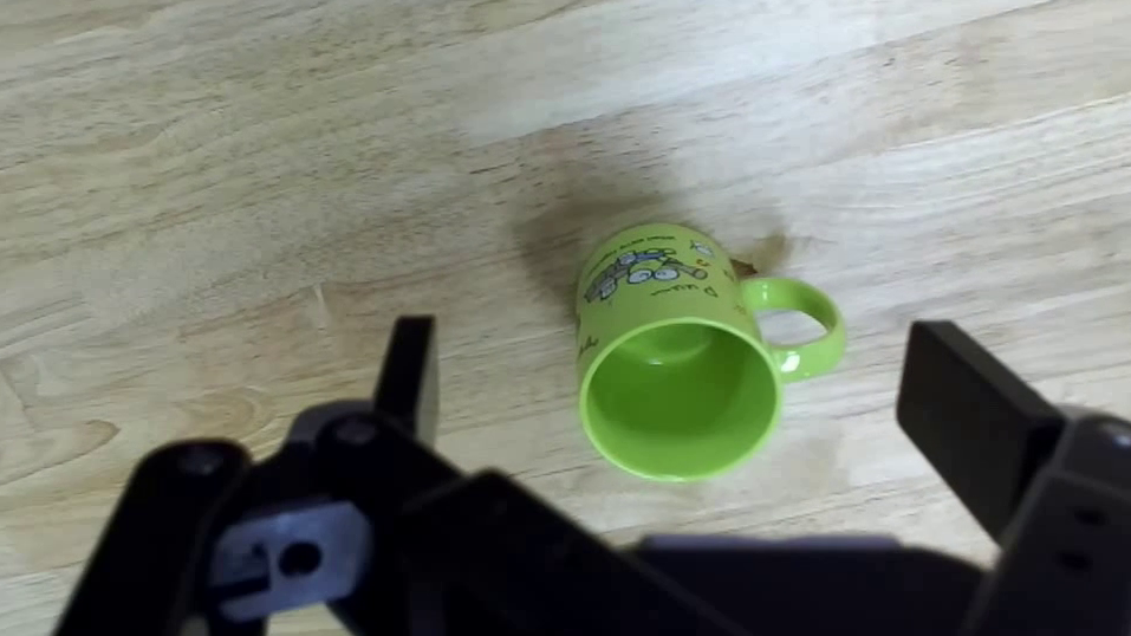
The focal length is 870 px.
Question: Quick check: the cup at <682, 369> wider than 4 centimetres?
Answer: Yes

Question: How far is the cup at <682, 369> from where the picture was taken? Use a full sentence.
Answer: Along the camera's viewing axis, the cup at <682, 369> is 43 centimetres out.

